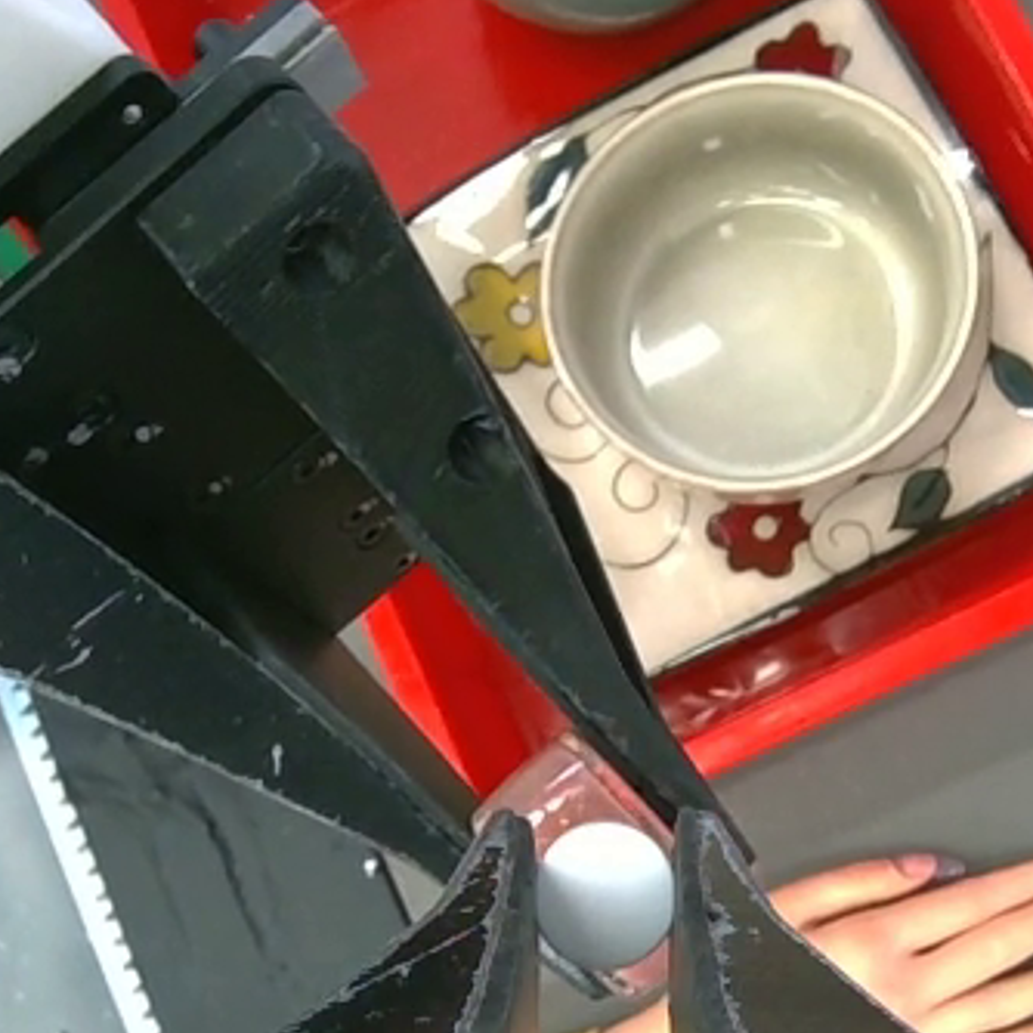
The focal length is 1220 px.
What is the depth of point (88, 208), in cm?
12.4
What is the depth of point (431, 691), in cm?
41.8
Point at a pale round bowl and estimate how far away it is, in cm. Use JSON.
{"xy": [759, 258], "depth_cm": 45.4}
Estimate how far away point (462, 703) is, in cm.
43.4
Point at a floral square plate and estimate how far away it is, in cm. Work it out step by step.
Pixel: (703, 570)
Edges: (632, 86), (888, 556)
Span in pixels = √((888 - 632)² + (556 - 86)²) = 535 px
Actual span ≈ 20.9 cm
Distance = focal length × actual span / span in pixels = 1220 × 20.9 / 535 = 47.7 cm
